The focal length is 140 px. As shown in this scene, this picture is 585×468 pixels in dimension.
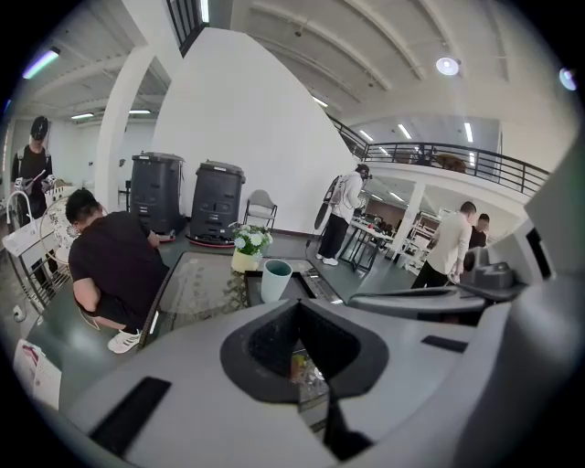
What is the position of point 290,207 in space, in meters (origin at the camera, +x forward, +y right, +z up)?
(2.701, -0.081, 0.509)

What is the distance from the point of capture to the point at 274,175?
2.323 m

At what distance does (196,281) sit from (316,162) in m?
2.799

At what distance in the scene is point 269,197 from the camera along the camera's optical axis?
94.62 inches

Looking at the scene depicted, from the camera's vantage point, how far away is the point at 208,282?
0.391 m

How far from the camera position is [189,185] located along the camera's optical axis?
71.92 inches

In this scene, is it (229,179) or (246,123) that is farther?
(246,123)

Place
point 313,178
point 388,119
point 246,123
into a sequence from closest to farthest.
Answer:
1. point 246,123
2. point 313,178
3. point 388,119

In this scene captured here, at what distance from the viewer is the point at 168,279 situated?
0.327m

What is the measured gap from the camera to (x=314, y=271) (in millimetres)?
646

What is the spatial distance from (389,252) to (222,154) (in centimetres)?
455.2

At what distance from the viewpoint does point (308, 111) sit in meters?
2.045

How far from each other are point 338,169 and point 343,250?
5.874ft

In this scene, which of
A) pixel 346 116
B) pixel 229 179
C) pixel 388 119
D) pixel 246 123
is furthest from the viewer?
pixel 346 116

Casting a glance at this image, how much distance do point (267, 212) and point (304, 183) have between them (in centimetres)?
94.0

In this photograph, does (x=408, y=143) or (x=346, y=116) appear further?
(x=346, y=116)

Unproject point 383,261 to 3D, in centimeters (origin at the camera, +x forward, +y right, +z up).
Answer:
(312.2, 226.2, -72.1)

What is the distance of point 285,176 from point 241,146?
91.5 centimetres

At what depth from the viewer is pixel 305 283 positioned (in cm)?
49.7

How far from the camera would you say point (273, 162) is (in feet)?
7.318

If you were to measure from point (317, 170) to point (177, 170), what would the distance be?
2373 mm

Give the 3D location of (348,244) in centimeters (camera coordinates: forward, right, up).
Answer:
(238.4, 97.8, -19.7)

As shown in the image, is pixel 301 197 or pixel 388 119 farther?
pixel 388 119
